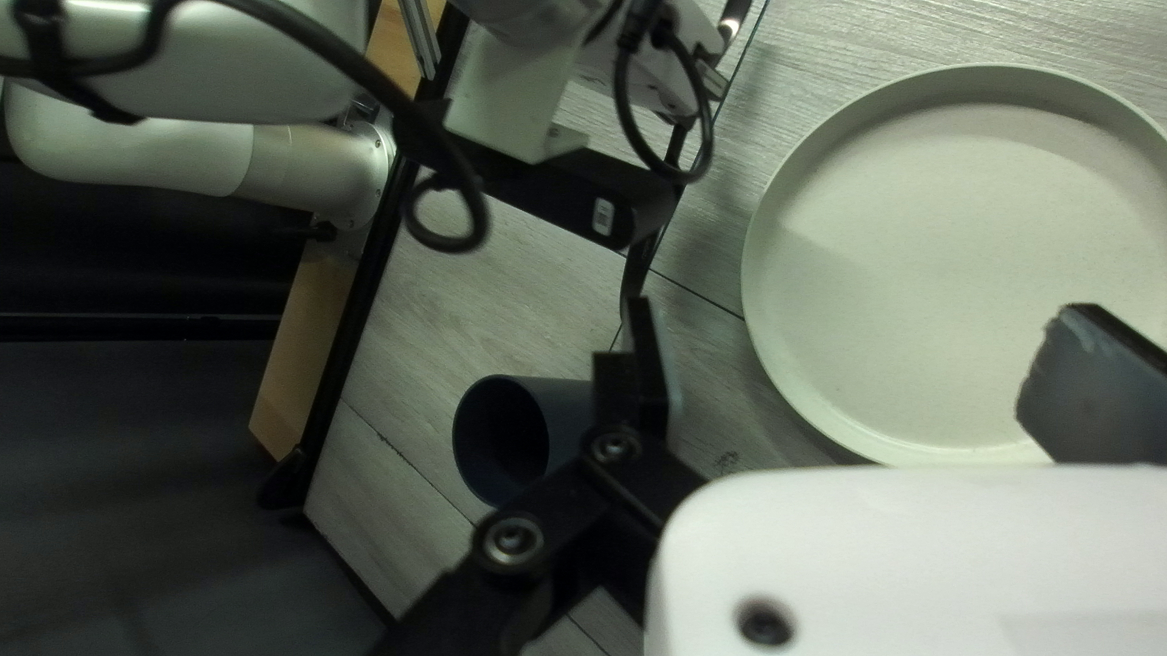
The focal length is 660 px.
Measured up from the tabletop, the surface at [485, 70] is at 247 mm.
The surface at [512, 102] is 240 mm above the tabletop.
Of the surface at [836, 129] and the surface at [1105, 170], the surface at [1105, 170] is lower.
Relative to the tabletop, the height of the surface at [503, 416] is 101 mm.
